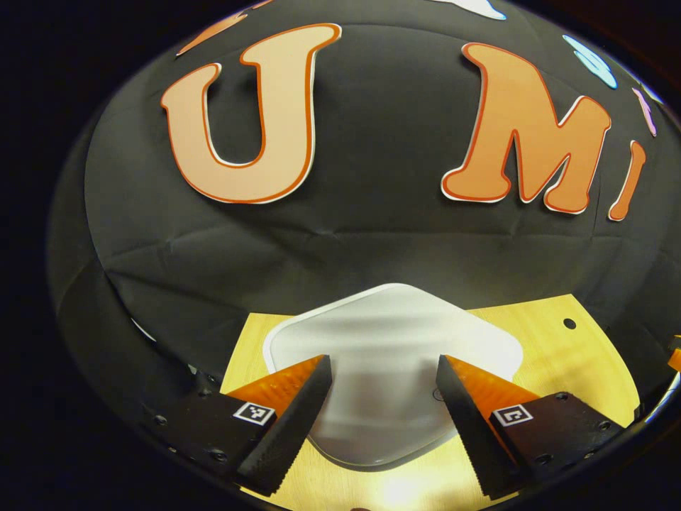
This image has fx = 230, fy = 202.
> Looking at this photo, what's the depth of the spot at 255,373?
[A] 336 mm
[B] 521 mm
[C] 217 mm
[B] 521 mm
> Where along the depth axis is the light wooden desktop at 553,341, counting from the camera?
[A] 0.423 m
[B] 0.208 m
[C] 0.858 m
[A] 0.423 m
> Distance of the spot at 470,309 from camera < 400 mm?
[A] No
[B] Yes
[A] No
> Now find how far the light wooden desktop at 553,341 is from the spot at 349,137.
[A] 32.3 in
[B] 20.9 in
[A] 32.3 in
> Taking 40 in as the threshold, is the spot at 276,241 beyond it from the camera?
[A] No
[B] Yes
[A] No
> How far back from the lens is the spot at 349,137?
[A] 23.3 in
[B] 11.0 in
[B] 11.0 in
